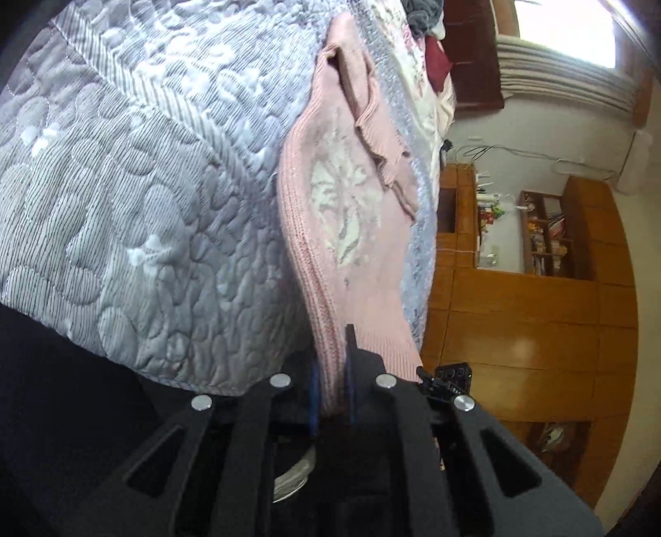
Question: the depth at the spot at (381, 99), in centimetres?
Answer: 43.6 cm or so.

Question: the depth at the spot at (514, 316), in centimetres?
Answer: 151.2 cm or so.

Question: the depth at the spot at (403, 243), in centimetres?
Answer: 54.5 cm or so.

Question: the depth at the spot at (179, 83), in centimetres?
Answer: 9.5 cm or so.

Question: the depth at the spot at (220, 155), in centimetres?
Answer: 13.3 cm or so.

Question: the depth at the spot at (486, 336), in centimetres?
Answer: 155.3 cm or so.

